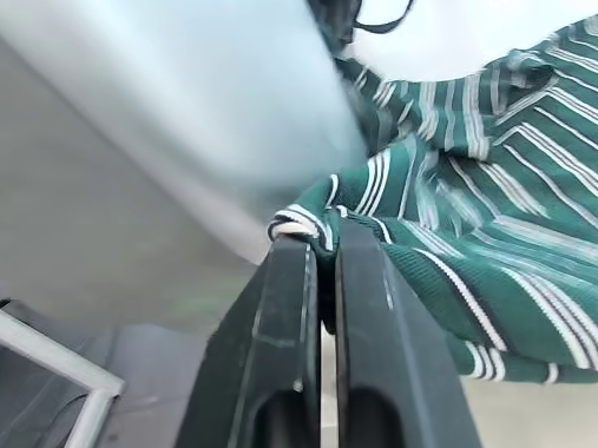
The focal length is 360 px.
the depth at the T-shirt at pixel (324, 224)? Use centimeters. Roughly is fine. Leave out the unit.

11

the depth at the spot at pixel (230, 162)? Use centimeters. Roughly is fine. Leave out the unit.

12

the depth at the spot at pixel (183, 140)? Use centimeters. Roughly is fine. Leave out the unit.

11

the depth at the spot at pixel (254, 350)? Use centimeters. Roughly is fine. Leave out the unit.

6

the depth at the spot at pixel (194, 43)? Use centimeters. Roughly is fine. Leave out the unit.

12

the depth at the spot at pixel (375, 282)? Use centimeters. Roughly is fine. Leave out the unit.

7

